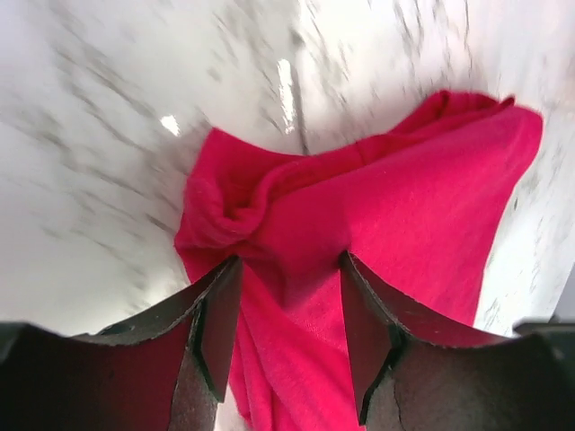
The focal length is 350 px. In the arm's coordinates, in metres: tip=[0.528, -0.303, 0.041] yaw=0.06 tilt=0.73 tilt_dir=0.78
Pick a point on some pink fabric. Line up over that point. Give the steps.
Pink fabric: at (411, 197)
Spot straight below the gripper: (288, 261)
Offset right in the image ~ 0.057 m
Offset up in the image ~ 0.021 m
Image right, in the arm's axes = (cos(yaw), sin(yaw)) = (cos(0.06), sin(0.06)) = (0.998, 0.060)
Image up, in the arm's axes = (-sin(yaw), cos(yaw)) = (-0.060, 0.998)
Move = offset right * image right + offset up * image up = 0.057 * (0.998, 0.060) + 0.021 * (-0.060, 0.998) = (0.056, 0.024) m
Goal = tip + move = (0.528, -0.303) + (0.056, 0.024) = (0.584, -0.279) m
Distance to move = sqrt(0.056**2 + 0.024**2) = 0.061 m
Lined up before the move (within 0.02 m)? 0.061 >= 0.02, so no
